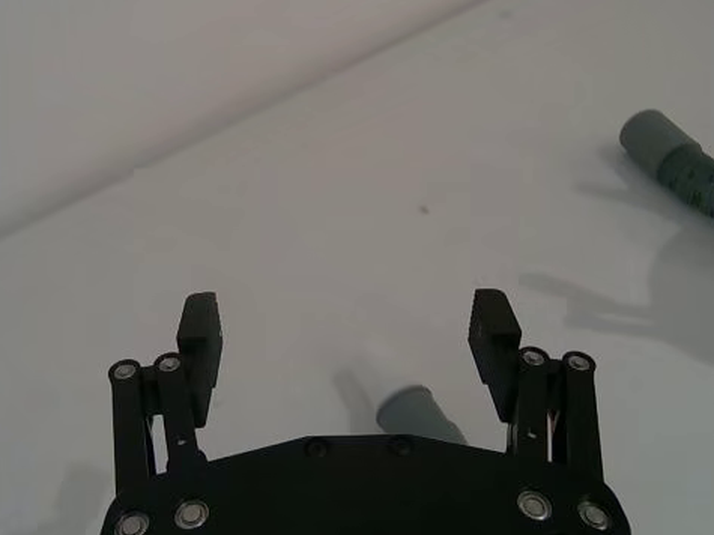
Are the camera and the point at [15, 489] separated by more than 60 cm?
no
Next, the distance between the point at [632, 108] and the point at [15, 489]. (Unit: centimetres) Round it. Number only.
44
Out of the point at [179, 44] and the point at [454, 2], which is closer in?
point at [179, 44]
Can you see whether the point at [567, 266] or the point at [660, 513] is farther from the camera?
point at [567, 266]
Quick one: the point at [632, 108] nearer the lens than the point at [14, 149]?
no
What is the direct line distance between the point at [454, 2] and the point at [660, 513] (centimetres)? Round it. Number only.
48
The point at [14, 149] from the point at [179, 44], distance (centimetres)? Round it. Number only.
13
